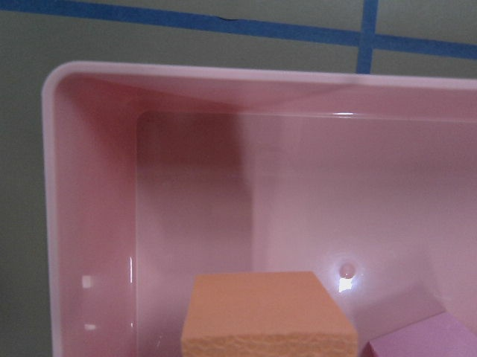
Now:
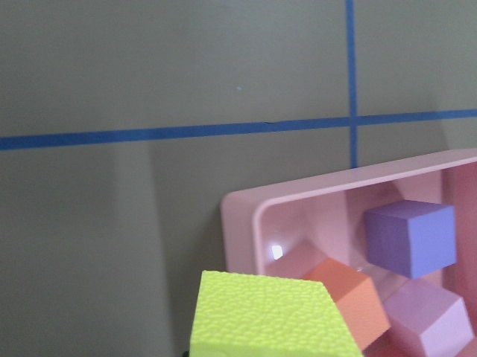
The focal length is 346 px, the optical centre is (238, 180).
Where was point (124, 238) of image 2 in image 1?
[8, 137]
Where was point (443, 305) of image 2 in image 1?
out of view
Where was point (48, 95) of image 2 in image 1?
out of view
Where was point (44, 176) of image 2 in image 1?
out of view
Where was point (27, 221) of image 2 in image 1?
out of view
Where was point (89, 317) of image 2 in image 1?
out of view
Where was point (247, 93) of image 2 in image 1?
out of view
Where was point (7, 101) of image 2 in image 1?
out of view
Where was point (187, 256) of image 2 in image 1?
hidden
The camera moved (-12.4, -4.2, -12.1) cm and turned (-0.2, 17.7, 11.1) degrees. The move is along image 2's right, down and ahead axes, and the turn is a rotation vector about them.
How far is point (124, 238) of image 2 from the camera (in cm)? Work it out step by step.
Match in image 1: (8, 137)
Lens distortion: small
With the camera's turn undone = (8, 137) rotated by (0.2, -17.7, -11.1) degrees = (-200, 194)
Shift in x = -200 − 124 = -324 px
Pixels from centre = -200 − 238 = -438 px
Depth = (focal length × move right − pixels from centre × move ahead) / shift = (346 × (-12.4) − (-438) × (-12.1)) / (-324) = (-4290.4 − 5299.8) / (-324) = -9590.2 / (-324) = 29.6 cm
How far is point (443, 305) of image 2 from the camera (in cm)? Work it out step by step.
Match in image 1: out of view, so can't triangulate
Depth by eye ≈ 36.5 cm
